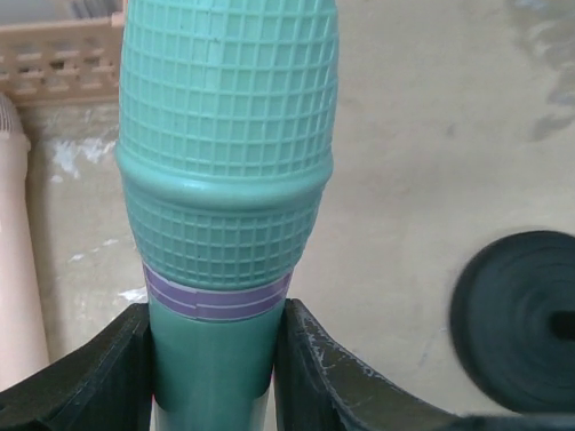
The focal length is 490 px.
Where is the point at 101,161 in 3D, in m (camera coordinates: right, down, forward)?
(-0.121, -0.035, 0.310)

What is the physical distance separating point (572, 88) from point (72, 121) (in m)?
0.329

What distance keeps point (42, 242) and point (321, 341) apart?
0.250 metres

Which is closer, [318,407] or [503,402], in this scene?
[318,407]

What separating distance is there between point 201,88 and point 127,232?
244 mm

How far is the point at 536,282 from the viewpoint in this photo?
0.300m

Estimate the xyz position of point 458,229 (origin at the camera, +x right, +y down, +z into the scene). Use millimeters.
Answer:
(107, 9, 319)

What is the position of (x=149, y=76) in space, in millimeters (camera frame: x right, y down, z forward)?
(-23, -23, 80)

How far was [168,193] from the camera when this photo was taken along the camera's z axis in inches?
3.34

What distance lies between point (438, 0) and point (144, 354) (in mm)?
323

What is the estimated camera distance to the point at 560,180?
1.079ft

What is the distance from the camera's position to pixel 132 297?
0.297 meters

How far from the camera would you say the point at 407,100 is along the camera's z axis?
33.1 centimetres

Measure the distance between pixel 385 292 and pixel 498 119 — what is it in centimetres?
13.6

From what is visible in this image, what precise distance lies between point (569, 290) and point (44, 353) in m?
0.309

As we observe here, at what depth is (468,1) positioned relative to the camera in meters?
0.346

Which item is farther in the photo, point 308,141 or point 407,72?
point 407,72

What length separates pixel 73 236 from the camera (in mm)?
301

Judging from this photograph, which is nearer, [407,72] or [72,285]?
[72,285]

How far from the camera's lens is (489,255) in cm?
30.6

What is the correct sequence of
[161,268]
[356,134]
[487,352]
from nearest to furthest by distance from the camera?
[161,268] → [487,352] → [356,134]

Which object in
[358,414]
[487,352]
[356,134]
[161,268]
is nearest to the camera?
[358,414]

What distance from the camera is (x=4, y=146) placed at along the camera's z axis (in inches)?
10.52
